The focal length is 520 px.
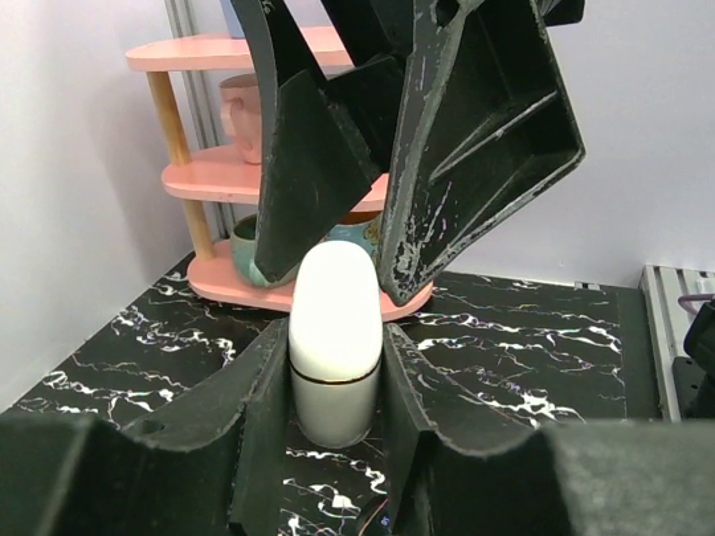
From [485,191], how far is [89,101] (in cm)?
69.4

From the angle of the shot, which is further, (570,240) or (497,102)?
(570,240)

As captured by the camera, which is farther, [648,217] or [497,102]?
[648,217]

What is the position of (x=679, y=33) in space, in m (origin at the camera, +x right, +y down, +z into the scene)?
(0.393, -0.286, 0.637)

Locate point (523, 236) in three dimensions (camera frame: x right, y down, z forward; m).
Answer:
(0.262, -0.050, 0.824)

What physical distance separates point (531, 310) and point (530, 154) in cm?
59.0

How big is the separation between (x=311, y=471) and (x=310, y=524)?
0.189 feet

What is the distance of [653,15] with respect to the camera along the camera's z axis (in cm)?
63.5

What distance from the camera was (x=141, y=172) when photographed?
0.800 m

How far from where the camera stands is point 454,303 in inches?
29.46

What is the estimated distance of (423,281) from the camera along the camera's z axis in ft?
0.498

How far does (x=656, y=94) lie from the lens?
676mm

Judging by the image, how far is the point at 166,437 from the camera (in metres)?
0.068

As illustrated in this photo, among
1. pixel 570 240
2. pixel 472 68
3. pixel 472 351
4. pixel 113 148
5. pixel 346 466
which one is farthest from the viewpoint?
pixel 570 240

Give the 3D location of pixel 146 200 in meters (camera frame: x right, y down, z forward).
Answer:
(-0.339, -0.109, 0.817)

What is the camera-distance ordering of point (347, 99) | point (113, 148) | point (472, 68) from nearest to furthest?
point (472, 68) → point (347, 99) → point (113, 148)

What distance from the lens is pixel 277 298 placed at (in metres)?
0.740

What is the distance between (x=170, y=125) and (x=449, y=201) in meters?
0.661

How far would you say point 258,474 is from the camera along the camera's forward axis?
0.263 ft

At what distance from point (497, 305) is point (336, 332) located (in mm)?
657

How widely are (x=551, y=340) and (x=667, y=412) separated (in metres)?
0.152

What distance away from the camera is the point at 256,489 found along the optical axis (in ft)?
0.254

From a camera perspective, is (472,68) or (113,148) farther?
(113,148)
